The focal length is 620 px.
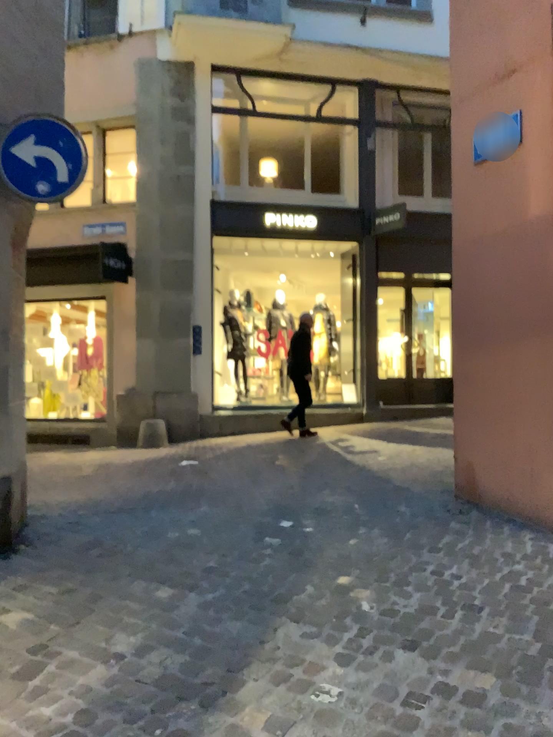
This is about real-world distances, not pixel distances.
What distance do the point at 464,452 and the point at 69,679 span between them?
2996 mm

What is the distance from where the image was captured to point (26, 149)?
377 centimetres

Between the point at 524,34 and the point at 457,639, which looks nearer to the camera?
the point at 457,639

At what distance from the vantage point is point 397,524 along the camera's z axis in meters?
4.00

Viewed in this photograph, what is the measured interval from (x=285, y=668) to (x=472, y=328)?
9.00ft

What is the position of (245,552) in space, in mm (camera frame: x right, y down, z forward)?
(-174, 1101, 3527)

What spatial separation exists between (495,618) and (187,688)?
51.4 inches

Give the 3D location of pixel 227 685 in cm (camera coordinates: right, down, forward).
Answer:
(-17, 119, 225)

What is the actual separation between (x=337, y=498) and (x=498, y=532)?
1.31 metres

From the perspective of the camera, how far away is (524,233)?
12.3 feet

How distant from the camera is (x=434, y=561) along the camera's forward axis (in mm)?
3279

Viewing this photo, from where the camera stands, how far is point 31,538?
152 inches

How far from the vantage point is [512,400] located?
12.8ft

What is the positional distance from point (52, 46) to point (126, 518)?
3.33 m

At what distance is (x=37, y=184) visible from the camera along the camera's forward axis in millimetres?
3805

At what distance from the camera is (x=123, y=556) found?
3551mm

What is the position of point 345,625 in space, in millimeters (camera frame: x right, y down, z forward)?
(301, 1132, 2637)

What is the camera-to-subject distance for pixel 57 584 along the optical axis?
3.21 metres

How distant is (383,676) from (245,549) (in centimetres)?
145
